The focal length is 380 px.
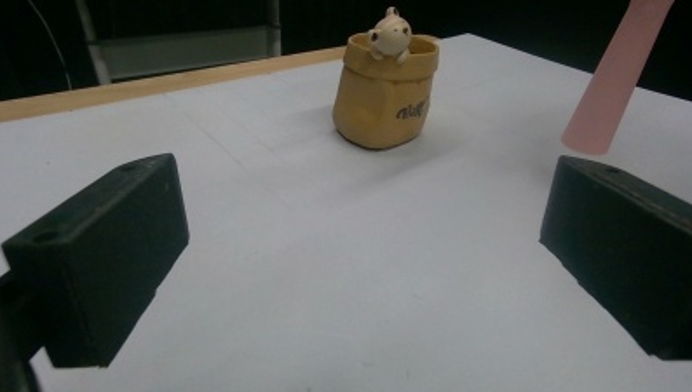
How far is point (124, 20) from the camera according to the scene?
1409mm

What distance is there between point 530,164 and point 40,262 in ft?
1.09

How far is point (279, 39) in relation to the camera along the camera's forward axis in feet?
5.86

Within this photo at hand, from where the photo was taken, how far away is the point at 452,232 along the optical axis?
240 mm

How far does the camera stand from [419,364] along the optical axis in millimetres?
167

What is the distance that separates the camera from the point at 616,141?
0.37 m

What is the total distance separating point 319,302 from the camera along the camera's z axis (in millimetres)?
189

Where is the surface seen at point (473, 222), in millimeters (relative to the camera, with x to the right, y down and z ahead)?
(84, 17, 249)

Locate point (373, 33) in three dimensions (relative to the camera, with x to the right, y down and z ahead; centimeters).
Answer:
(1.9, -11.1, 25.7)

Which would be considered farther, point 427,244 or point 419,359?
point 427,244

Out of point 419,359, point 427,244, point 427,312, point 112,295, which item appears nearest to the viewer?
point 112,295

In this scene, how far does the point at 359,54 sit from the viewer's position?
0.28 m

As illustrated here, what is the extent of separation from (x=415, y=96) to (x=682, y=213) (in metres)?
0.25

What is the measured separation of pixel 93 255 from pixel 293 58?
0.53m

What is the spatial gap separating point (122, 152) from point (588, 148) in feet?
1.09

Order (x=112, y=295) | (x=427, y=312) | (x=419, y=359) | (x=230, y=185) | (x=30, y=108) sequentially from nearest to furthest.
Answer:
(x=112, y=295) → (x=419, y=359) → (x=427, y=312) → (x=230, y=185) → (x=30, y=108)

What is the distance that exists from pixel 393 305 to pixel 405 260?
0.03m

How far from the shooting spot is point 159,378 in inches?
5.99

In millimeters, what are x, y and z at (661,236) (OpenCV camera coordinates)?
(54, 7, 64)

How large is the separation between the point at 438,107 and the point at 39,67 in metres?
1.53

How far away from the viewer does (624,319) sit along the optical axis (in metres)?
0.07

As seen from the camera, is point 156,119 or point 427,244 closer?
point 427,244

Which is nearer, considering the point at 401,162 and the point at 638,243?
the point at 638,243
